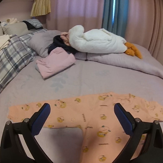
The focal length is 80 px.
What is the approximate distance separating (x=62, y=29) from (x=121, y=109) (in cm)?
147.4

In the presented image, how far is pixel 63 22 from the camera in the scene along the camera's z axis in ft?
3.42

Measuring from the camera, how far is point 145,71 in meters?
0.51

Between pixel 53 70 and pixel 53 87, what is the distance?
0.11 m

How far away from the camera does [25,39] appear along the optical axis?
581mm

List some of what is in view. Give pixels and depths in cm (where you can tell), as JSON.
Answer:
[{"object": "rolled lilac quilt", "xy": [127, 62], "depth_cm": 52.4}, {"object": "lilac bed sheet", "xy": [83, 80], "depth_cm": 42.8}, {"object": "small peach shirt", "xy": [93, 116], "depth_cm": 26.8}, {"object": "big white goose plush", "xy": [95, 41], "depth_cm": 47.7}, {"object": "folded pink garment", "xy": [55, 62], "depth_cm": 45.7}, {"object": "plaid blanket", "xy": [5, 65]}]

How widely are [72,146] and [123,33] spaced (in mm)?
1503

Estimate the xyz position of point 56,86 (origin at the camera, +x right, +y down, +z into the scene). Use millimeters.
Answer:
(-131, 26, 385)

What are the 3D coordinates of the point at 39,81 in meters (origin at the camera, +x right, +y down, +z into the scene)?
(-0.248, 0.001, 0.408)

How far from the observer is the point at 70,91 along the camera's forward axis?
0.37 meters

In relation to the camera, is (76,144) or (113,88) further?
(113,88)

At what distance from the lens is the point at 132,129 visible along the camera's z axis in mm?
54

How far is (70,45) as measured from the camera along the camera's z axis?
558 millimetres

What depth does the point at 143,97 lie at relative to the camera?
0.33 meters

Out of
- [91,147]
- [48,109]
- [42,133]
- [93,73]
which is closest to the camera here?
[48,109]

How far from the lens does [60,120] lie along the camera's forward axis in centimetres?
25.3

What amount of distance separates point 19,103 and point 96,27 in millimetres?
1367

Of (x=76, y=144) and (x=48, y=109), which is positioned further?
(x=76, y=144)
